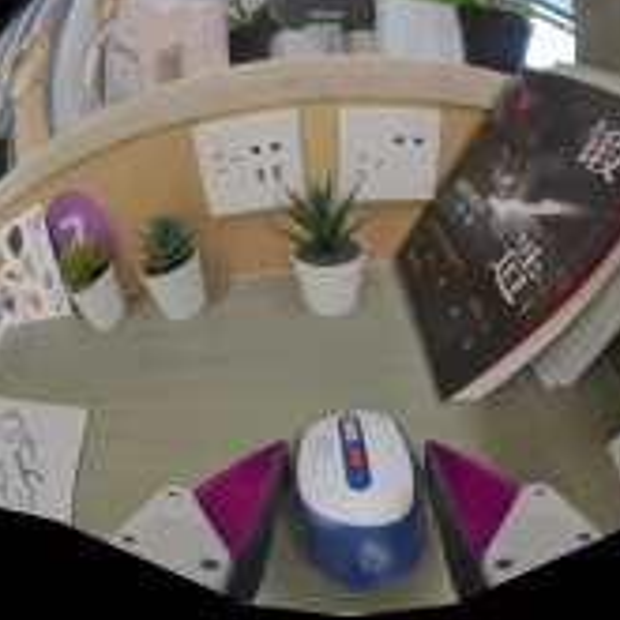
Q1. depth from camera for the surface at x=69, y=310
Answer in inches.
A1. Approx. 13.1 in.

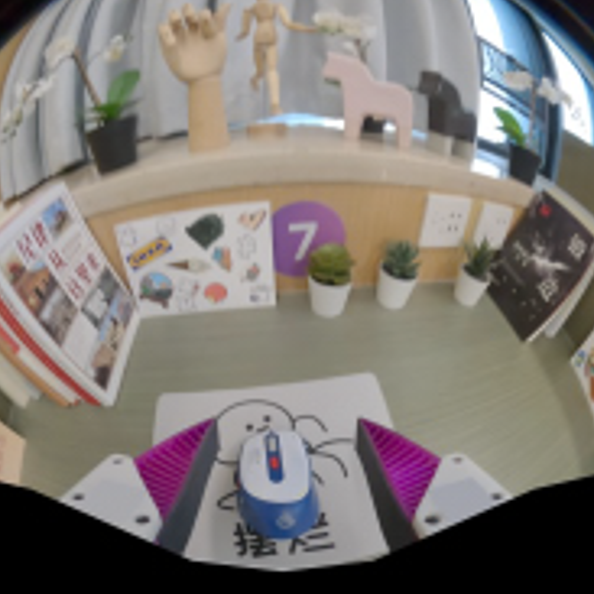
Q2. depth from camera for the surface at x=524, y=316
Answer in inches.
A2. Approx. 14.3 in.

